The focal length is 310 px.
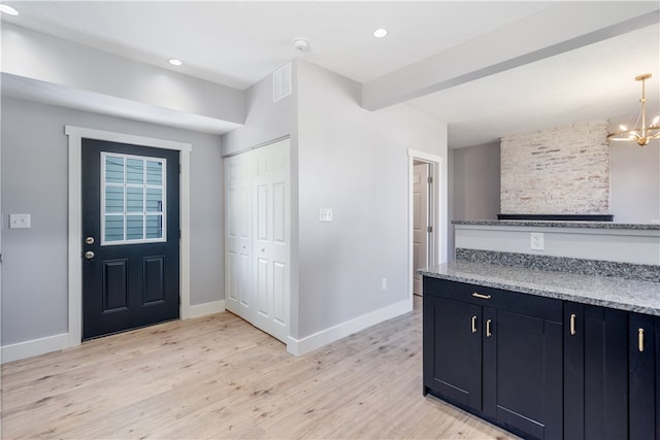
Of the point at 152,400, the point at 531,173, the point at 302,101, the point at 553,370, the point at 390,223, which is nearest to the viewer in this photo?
the point at 553,370

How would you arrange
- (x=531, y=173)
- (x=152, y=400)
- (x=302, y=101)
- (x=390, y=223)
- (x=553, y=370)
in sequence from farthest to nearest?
1. (x=531, y=173)
2. (x=390, y=223)
3. (x=302, y=101)
4. (x=152, y=400)
5. (x=553, y=370)

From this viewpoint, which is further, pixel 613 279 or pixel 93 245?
pixel 93 245

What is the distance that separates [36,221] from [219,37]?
2.40 m

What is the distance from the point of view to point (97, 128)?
3158 millimetres

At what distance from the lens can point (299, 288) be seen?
285 centimetres

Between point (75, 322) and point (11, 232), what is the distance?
101 cm

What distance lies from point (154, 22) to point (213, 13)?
0.48 m

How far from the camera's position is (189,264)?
150 inches

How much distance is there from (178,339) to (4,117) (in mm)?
2560

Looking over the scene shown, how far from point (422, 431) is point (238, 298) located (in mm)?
2662

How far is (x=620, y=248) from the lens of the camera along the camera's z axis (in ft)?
5.79

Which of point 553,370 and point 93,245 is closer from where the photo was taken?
point 553,370

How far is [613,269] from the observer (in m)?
1.79

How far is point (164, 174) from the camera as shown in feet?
11.9

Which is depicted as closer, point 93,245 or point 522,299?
point 522,299

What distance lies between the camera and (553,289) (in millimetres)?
1609

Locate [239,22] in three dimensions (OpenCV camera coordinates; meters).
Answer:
(-0.67, -1.47, 2.26)

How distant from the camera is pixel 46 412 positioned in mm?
2049

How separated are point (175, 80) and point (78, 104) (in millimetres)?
900

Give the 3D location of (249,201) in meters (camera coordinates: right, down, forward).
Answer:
(-0.95, -0.22, 3.60)

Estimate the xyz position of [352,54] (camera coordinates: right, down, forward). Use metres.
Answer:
(0.20, -1.49, 2.73)

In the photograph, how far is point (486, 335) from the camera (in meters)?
1.85
